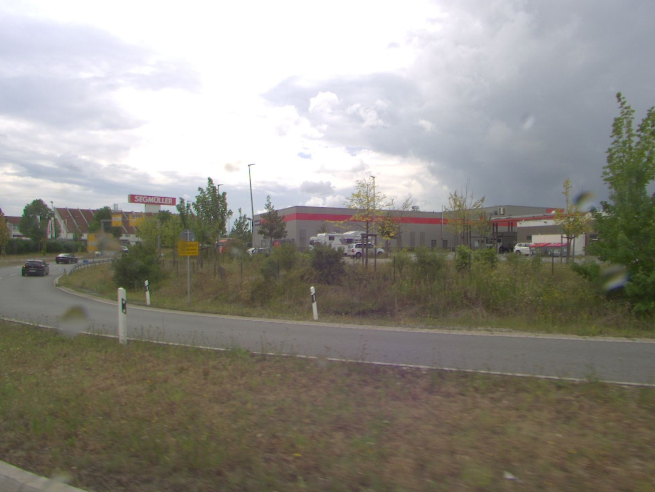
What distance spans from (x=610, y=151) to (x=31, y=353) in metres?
17.2

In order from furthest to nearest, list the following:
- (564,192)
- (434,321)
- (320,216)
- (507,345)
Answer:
(320,216) → (564,192) → (434,321) → (507,345)

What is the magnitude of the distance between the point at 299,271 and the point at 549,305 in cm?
1061

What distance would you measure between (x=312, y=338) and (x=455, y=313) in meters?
7.09

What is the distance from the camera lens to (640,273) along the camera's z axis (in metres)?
13.0

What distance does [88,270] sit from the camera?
47.3 meters

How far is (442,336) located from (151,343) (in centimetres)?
627

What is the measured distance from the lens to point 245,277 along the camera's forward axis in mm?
21338

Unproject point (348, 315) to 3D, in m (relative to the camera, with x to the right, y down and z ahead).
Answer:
(0.75, 2.43, 16.21)

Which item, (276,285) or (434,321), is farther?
(276,285)

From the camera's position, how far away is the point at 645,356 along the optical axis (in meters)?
7.71

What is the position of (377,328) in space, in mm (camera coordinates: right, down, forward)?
(1335, 2120, 11976)

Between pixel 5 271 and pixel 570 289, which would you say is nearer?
pixel 570 289

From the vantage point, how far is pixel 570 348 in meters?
8.64

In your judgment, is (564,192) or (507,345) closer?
(507,345)

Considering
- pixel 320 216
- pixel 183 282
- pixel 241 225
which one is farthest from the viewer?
pixel 320 216

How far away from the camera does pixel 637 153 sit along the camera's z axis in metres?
15.6

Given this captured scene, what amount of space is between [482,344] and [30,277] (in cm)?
4095

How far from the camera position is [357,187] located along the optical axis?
20.6 meters

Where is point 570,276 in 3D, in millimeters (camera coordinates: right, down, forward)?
(9178, 1090, 16691)

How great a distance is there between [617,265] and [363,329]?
8.94 m

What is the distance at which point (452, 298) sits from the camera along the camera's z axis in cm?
1567

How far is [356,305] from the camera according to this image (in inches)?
659
